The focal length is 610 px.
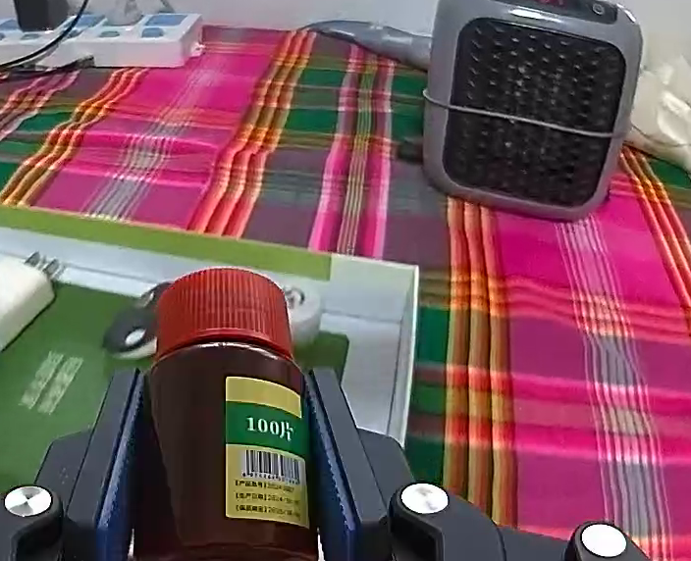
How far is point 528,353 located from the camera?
0.27 metres

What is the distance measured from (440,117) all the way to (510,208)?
6.8cm

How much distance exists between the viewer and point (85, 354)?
245 mm

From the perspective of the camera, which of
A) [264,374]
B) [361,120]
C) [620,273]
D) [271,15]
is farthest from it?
[271,15]

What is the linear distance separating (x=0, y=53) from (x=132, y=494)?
52.4 cm

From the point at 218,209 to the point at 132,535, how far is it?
259 millimetres

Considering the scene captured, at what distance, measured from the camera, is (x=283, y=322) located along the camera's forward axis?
11.4 cm

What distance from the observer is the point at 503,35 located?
283 mm

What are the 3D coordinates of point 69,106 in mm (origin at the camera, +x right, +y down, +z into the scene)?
(-206, -132, 409)

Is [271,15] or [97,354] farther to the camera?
[271,15]

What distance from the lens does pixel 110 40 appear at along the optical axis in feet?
1.50

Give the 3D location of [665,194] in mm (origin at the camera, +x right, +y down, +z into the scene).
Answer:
(234, -55, 388)

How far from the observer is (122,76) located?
1.484 feet

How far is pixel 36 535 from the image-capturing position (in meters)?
0.07

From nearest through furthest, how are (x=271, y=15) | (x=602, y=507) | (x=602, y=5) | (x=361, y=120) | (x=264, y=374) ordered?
(x=264, y=374) → (x=602, y=507) → (x=602, y=5) → (x=361, y=120) → (x=271, y=15)

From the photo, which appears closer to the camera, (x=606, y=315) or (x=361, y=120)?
(x=606, y=315)

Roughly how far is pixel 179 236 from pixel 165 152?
0.13m

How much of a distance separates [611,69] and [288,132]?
8.62 inches

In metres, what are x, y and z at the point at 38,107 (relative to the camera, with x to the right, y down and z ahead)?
(-0.235, -0.134, 0.411)

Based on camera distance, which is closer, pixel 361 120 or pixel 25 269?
pixel 25 269

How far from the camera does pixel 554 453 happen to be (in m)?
0.23

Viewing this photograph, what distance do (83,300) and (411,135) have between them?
240mm

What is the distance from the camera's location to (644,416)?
24.9 centimetres
